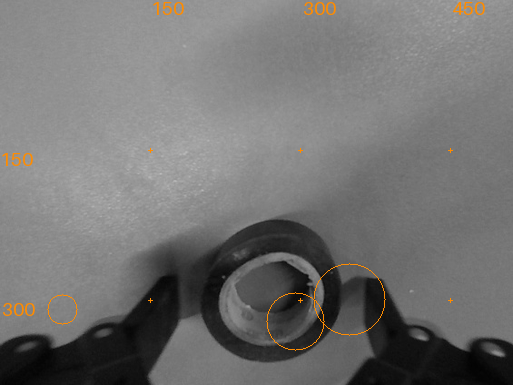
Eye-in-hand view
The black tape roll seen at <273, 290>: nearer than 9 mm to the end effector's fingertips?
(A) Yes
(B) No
B
